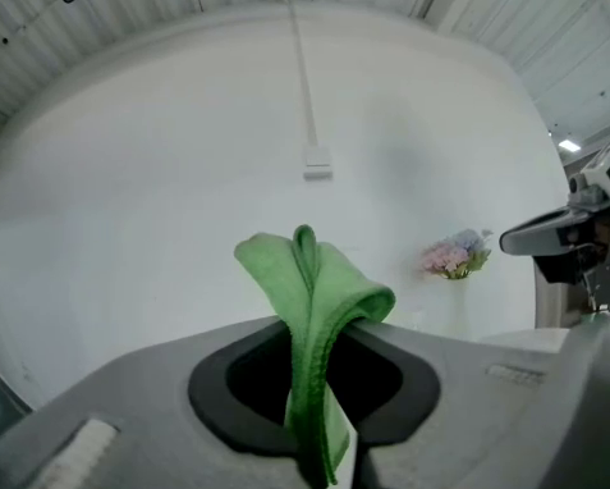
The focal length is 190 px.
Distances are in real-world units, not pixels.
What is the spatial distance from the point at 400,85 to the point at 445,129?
279mm

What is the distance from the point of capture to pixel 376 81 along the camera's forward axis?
1.993 ft

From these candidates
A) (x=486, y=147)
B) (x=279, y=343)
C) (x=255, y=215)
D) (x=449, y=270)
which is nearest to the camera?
(x=279, y=343)

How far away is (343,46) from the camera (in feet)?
2.034

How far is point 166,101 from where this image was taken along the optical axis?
55.5cm

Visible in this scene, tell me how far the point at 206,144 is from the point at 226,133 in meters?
0.076

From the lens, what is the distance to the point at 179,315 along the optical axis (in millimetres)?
501

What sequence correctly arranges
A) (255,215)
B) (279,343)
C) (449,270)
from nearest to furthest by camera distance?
(279,343), (449,270), (255,215)

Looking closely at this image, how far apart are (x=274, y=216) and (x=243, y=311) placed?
0.903 ft

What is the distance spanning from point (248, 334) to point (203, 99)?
2.733 feet

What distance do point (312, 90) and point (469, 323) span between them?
1030 millimetres

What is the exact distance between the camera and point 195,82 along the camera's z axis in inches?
22.31

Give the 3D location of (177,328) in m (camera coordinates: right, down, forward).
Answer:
(-0.369, 0.252, 0.497)

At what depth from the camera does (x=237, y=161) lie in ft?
1.797

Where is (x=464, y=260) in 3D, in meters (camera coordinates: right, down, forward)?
(0.362, 0.047, 0.365)

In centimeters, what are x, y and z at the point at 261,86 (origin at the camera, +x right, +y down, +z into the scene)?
(-17.1, -58.7, 57.6)

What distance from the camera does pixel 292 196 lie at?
548mm

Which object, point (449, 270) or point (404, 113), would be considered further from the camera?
point (404, 113)

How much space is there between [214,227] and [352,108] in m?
0.626

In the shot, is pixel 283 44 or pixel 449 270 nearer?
pixel 449 270

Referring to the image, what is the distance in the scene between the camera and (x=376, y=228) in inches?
21.76

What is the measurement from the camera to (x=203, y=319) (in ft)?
1.654

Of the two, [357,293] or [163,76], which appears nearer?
[357,293]
